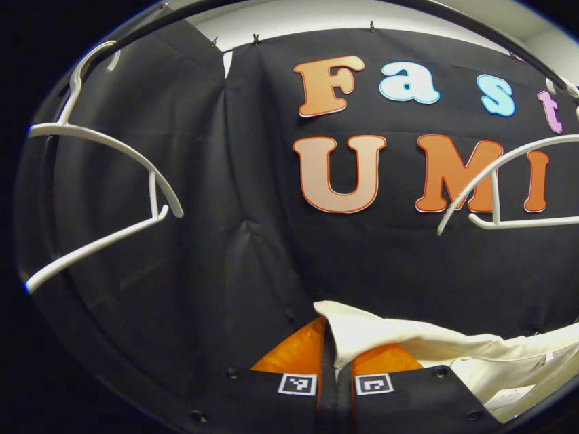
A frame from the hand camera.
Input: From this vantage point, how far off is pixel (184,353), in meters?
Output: Roughly 0.500 meters.
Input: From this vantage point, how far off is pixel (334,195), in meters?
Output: Roughly 0.752 meters.
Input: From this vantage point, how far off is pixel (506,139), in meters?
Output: Roughly 0.426 meters.
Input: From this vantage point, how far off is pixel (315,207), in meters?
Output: Roughly 0.799 meters.
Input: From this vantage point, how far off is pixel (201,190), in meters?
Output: Roughly 0.693 meters.
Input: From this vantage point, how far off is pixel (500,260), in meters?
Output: Roughly 0.530 meters.
